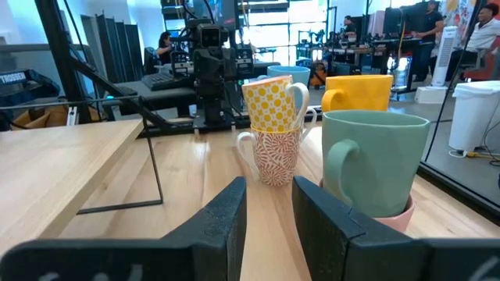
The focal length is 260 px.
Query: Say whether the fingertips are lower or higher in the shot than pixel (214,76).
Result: lower
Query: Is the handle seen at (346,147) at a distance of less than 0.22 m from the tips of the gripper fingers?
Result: yes
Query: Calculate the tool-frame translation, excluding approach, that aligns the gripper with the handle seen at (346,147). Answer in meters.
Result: 0.072 m right and 0.024 m down
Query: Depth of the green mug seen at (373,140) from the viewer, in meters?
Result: approximately 0.213 m
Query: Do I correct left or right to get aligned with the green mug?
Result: right
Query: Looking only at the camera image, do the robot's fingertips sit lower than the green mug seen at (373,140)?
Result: yes
